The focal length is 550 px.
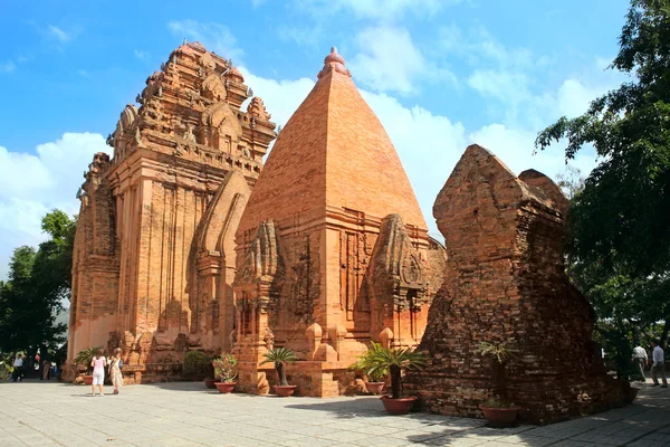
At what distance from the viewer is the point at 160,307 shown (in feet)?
70.2

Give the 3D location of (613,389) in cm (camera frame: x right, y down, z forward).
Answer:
(522, 311, 1027)

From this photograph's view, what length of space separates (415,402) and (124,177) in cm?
1803

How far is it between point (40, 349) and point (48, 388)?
15.0m

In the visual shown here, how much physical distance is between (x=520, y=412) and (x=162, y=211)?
57.1 feet

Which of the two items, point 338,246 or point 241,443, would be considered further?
point 338,246

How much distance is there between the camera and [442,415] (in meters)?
9.58

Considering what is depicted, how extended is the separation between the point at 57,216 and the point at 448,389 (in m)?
30.7

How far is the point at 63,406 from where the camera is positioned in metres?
13.2

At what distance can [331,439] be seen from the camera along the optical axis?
25.5 feet

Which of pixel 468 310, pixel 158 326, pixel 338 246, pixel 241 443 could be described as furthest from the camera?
pixel 158 326

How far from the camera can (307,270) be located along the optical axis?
603 inches

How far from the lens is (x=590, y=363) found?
1033 cm

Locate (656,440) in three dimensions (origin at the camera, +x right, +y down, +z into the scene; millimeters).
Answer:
(4319, 2922, 7367)

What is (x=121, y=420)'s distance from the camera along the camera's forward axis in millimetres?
10336

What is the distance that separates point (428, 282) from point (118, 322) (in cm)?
1291

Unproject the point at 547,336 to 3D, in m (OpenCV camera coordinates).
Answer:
(3.62, 1.93, 9.32)

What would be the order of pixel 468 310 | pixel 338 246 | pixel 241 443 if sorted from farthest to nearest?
1. pixel 338 246
2. pixel 468 310
3. pixel 241 443

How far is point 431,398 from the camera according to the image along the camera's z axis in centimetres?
987

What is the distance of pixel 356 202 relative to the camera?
1588 cm

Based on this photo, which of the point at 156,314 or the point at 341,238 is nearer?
the point at 341,238

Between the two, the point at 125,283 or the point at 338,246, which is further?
the point at 125,283

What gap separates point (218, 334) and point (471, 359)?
1348 centimetres
